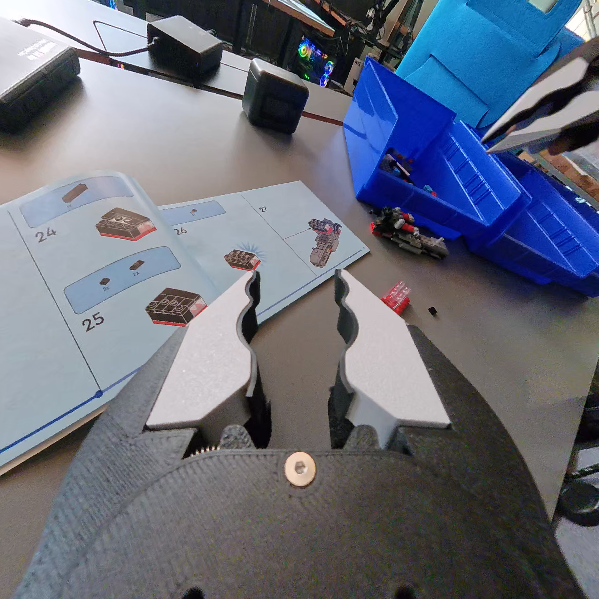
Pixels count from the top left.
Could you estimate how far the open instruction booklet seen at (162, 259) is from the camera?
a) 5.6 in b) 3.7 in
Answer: a
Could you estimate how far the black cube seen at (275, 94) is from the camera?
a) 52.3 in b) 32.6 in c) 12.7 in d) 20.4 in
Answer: c
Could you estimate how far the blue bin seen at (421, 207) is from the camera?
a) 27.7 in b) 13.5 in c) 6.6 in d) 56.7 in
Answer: b
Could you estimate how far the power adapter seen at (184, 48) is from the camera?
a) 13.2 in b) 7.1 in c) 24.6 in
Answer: a
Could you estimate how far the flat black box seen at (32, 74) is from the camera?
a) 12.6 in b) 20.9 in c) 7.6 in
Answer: c
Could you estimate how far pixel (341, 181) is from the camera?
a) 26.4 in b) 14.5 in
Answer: b
